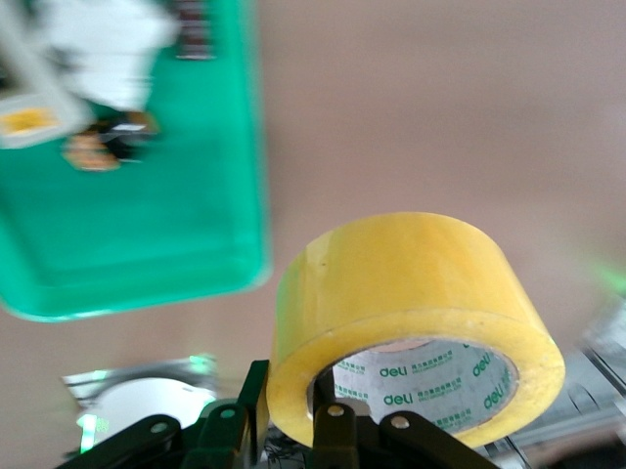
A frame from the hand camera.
Input: Depth of the green tray at [148, 215] from the viewer, in inches?
Output: 15.2
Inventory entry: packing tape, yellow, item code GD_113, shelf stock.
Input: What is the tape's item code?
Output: The tape's item code is GD_113.
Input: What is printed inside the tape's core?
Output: The word "deli", repeated, with green text.
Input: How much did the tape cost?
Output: Can't tell from the photo.
Input: Taking the surface at [493, 311] as the closer one, how much farther is the surface at [353, 382], in inches?
Output: 3.0
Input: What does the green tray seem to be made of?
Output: Plastic.
Input: What's the camera's distance to the roll at [411, 283], in inches?
Output: 4.5
